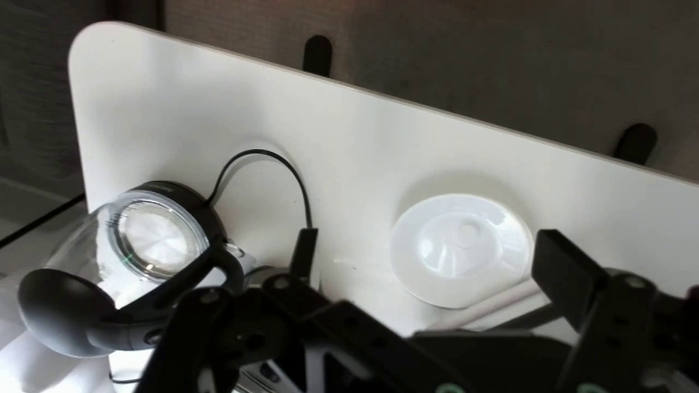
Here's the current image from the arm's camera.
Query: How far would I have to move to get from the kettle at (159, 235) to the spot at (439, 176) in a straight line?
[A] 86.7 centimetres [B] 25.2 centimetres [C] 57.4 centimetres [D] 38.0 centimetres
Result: [D] 38.0 centimetres
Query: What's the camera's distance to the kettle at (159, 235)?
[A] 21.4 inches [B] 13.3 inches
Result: [A] 21.4 inches
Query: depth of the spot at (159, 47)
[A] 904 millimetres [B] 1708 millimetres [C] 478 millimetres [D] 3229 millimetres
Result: [C] 478 millimetres
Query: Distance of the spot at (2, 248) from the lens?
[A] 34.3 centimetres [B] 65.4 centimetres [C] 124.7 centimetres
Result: [C] 124.7 centimetres
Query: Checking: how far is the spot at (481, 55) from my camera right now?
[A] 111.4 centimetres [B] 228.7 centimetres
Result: [A] 111.4 centimetres
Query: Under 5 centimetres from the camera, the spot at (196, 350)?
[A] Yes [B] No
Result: [B] No
